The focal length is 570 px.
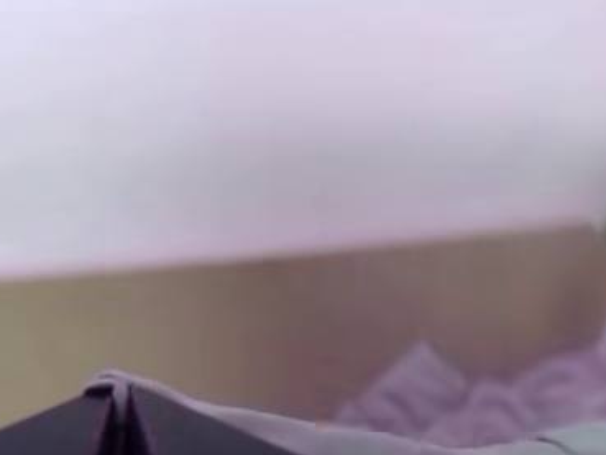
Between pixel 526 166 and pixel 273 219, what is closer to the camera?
pixel 273 219

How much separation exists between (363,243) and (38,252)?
33.7cm

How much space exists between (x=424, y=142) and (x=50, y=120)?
36.3 cm

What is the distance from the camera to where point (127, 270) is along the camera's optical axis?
1.563 feet

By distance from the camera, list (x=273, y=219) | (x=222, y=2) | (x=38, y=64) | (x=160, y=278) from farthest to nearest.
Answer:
1. (x=273, y=219)
2. (x=160, y=278)
3. (x=222, y=2)
4. (x=38, y=64)

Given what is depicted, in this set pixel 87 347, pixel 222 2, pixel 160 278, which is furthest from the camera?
pixel 160 278

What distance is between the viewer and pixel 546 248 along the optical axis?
75.4cm

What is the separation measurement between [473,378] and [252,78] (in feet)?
1.16

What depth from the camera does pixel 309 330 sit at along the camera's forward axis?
1.649ft

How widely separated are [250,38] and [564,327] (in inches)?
20.43

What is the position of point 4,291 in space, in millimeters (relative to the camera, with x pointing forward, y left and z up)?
(413, 240, -52)

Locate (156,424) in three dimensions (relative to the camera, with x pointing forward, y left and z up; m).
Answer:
(0.070, 0.018, -0.026)

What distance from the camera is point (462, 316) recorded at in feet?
1.95

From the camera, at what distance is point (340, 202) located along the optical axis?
1.876 ft

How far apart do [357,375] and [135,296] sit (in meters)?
0.20

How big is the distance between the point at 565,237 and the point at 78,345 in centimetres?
70.4

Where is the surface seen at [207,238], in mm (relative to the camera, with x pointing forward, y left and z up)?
(517, 87, -11)

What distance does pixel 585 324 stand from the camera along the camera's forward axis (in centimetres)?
67.5

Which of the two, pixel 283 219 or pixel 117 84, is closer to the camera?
pixel 117 84

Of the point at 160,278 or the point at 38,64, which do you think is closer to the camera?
the point at 38,64

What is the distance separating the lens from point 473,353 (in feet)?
1.84

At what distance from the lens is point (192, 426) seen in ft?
0.23

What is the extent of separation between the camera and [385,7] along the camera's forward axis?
1.377ft
